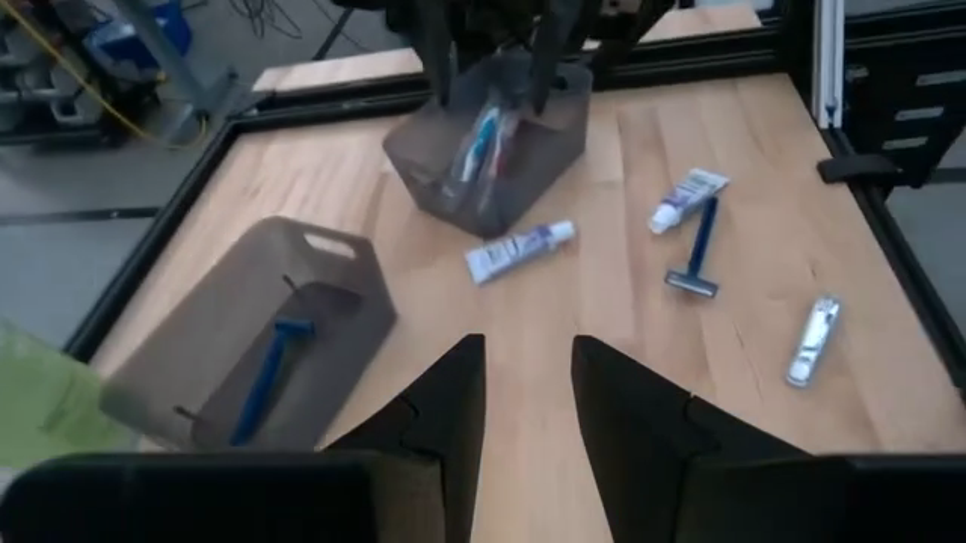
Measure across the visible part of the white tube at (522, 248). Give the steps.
Physical span ≈ 10.2 cm
Endpoints: (470, 269), (574, 228)
Apparent span = √((574 − 470)² + (269 − 228)²) = 112 px
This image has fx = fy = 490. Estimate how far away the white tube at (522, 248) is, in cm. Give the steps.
Distance from the camera = focal length × physical span ÷ apparent span = 490 × 10.2 ÷ 112 = 44.6 cm
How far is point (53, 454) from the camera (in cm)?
35.0
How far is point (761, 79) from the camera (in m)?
0.561
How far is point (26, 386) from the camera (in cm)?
33.0
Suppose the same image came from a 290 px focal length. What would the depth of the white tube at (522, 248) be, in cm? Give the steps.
Distance from the camera = focal length × physical span ÷ apparent span = 290 × 10.2 ÷ 112 = 26.4 cm
